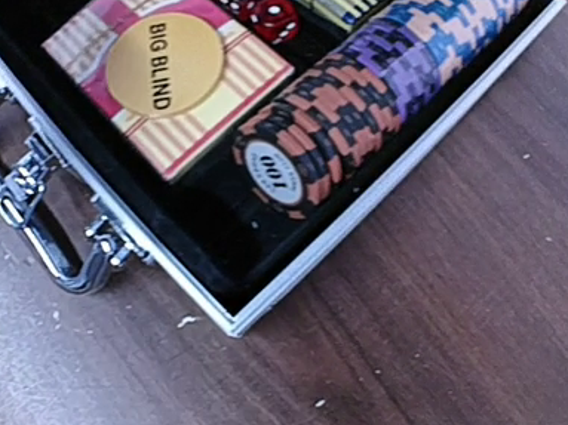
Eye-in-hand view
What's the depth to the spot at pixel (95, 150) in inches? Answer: 6.7 inches.
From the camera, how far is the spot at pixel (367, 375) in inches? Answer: 7.2 inches.
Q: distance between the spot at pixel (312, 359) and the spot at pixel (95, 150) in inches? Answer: 4.4 inches.
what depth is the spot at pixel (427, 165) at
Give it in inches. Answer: 8.1 inches.
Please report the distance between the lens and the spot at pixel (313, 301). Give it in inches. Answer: 7.5 inches.
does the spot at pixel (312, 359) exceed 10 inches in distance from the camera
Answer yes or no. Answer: No.
